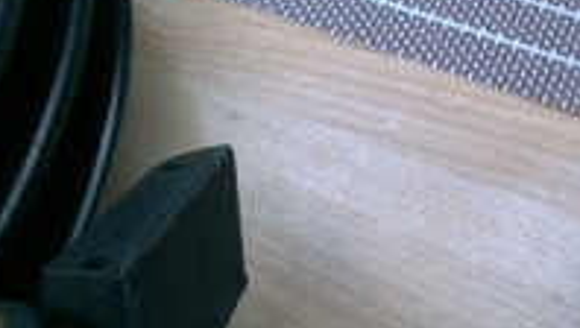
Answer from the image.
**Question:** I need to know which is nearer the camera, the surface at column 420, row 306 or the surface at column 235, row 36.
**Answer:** surface at column 420, row 306

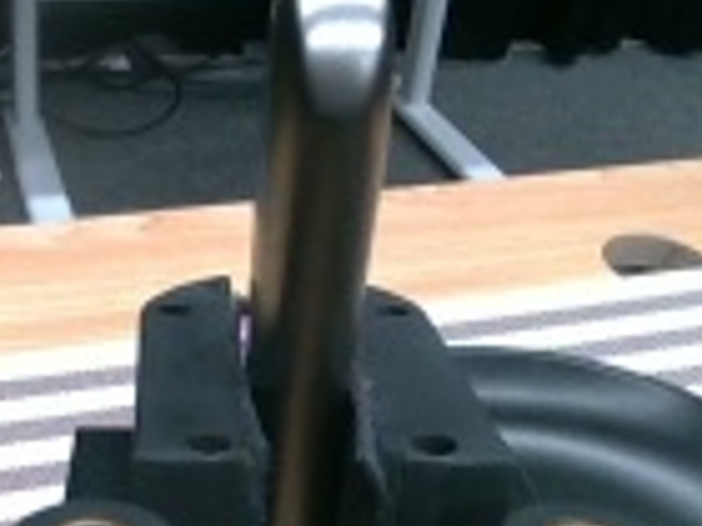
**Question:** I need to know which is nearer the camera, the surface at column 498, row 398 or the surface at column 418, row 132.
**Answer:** surface at column 498, row 398

